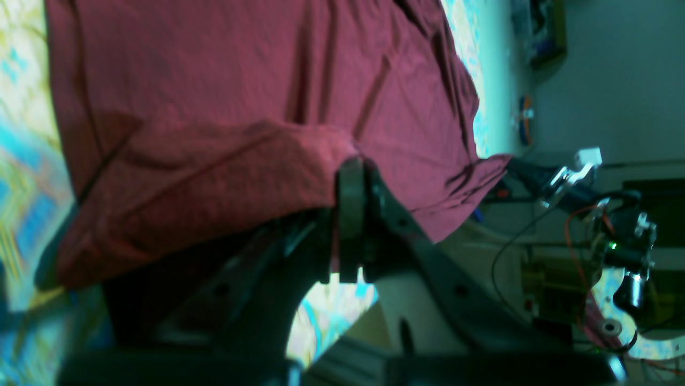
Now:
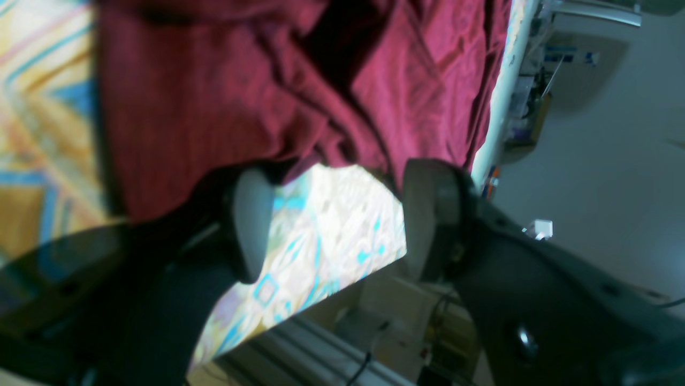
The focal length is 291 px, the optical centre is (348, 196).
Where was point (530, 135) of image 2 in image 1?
[556, 43]
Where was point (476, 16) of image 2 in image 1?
[392, 24]
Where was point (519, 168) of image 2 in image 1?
[557, 82]
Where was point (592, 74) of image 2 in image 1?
out of view
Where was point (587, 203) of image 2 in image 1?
[653, 86]
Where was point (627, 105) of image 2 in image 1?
out of view
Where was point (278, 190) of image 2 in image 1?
hidden
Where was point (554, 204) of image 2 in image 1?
[614, 102]
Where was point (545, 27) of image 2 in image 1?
out of view
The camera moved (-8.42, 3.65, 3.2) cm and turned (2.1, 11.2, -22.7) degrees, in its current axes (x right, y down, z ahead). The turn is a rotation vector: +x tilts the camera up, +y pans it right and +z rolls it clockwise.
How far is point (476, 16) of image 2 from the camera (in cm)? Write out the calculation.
Same point in image 1: (392, 24)
Lens distortion: small
Without the rotation = (392, 24) rotated by (-2.1, -11.2, 22.7) degrees = (394, 61)
Shift in x = 394 - 476 = -82 px
Pixels from centre = 394 - 348 = 46 px
Depth = (focal length × move right - pixels from centre × move ahead) / shift = (291 × (-8.42) - 46 × 3.2) / (-82) = (-2450.22 - 147.2) / (-82) = -2597.42 / (-82) = 31.7 cm
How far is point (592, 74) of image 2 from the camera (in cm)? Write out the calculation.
Same point in image 1: out of view, so can't triangulate
Depth by eye ≈ 158.7 cm
